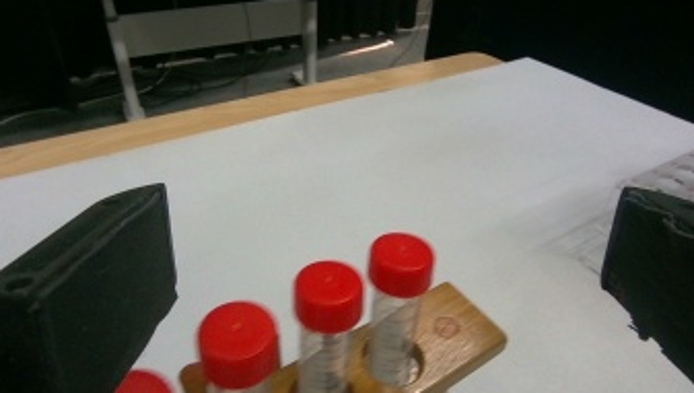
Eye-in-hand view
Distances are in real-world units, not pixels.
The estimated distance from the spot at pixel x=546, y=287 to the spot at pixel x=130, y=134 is forty-two centimetres.
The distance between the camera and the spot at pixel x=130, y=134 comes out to forty-seven centimetres.
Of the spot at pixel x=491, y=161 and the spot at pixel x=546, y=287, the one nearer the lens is the spot at pixel x=546, y=287.
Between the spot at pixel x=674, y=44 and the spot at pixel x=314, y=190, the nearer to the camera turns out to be the spot at pixel x=314, y=190.
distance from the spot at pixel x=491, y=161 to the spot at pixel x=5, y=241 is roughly forty-one centimetres
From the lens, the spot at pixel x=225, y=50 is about two hundred twenty-three centimetres away.
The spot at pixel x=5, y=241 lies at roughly thirty-two centimetres from the camera.
